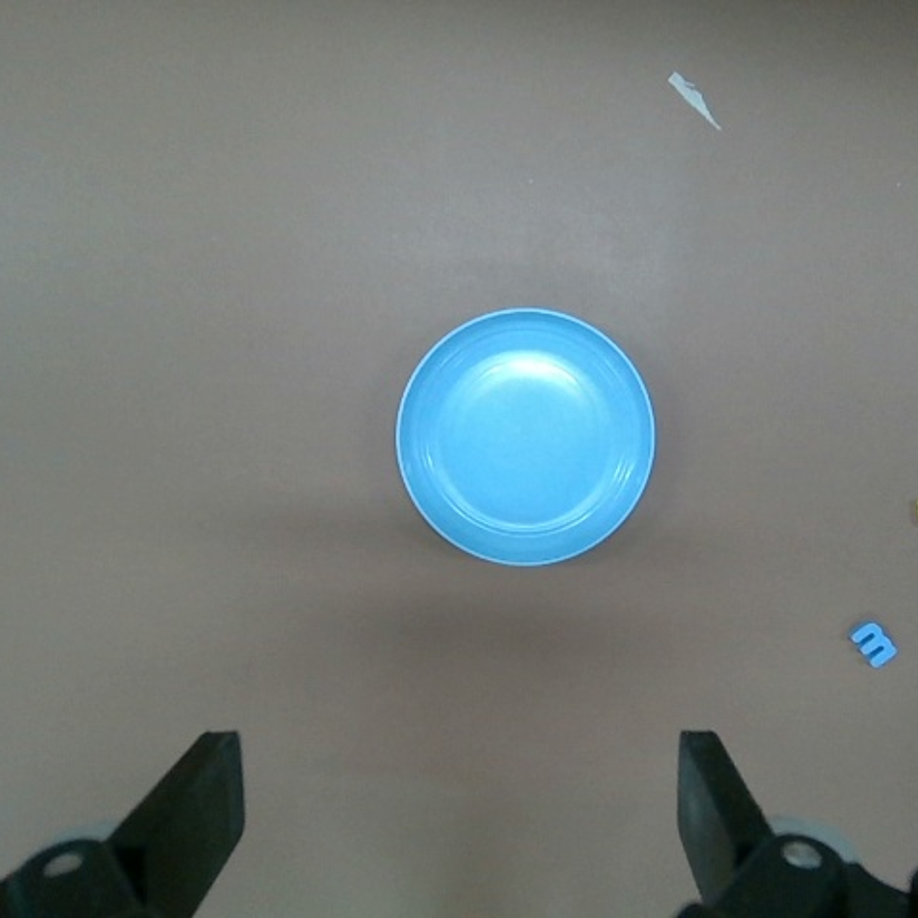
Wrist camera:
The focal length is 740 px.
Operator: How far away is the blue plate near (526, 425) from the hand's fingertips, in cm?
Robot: 42.6cm
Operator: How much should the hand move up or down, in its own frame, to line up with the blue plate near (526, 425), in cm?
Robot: up 5.8cm
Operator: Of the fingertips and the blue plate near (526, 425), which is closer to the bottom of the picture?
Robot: the fingertips
